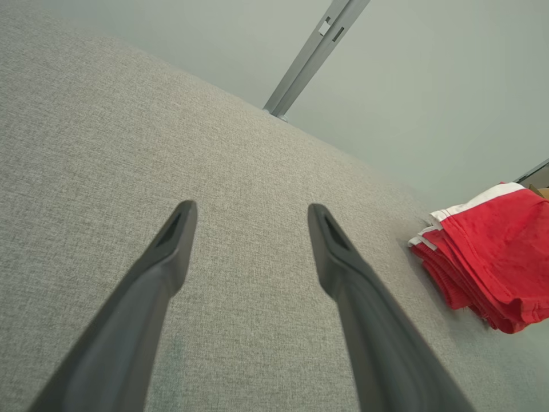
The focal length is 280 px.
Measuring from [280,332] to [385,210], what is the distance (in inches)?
10.78

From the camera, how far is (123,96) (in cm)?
24.5

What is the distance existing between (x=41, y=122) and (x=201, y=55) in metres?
0.508

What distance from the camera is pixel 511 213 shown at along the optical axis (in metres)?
0.361

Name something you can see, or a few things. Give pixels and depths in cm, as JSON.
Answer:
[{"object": "metal rail", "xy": [312, 52], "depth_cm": 65.5}]

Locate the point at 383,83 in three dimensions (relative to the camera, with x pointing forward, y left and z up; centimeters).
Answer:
(72.0, -27.2, 30.9)

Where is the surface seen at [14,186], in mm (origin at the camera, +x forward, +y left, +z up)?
(146, 155, 11)

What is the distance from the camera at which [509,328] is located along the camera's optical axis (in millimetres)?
328

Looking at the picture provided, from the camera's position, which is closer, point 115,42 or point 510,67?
point 115,42

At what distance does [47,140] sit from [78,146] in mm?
20

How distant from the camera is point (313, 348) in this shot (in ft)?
0.691

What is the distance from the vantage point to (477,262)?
333 millimetres

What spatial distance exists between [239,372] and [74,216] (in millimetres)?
140

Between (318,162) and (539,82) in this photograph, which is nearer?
(318,162)

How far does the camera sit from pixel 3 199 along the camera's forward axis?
0.139 m

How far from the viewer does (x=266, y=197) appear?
27.7cm

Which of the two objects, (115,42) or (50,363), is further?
(115,42)

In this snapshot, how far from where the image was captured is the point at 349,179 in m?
0.414
